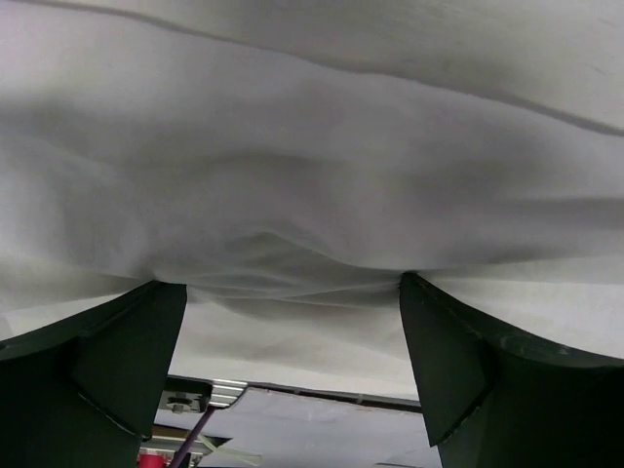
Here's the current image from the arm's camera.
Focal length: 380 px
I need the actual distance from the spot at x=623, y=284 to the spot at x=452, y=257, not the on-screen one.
7.2 centimetres
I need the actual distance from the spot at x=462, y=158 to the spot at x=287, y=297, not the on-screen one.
8.8 centimetres
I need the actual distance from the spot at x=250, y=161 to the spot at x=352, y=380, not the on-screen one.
20.3 centimetres
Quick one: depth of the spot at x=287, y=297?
15.8 centimetres
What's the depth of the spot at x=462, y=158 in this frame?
10.0 centimetres
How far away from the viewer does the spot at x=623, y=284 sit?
14.2 centimetres
